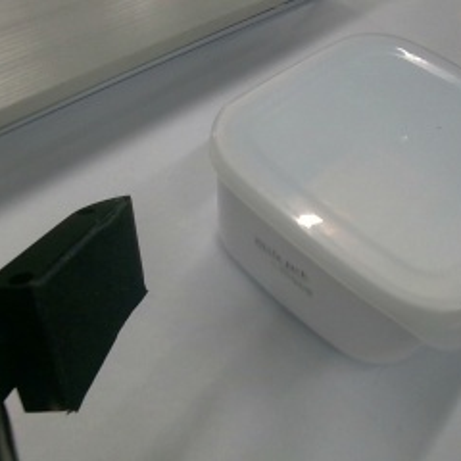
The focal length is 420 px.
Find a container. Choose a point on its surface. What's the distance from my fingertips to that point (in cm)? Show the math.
Where the fingertips would meet: pixel (317, 238), depth ≈ 11.2 cm
Container: pixel (369, 148), depth ≈ 15.2 cm
Forward = object depth − fingertip depth = 15.2 − 11.2 = 4.0 cm
Right of the fingertips ≈ 2.3 cm
Down from the fingertips ≈ -3.2 cm
Distance = √(forward² + right² + down²) = √(4.0² + 2.3² + (-3.2)²) = 5.6 cm
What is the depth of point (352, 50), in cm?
18.4
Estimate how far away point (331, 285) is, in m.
0.143
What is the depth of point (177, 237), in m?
0.194
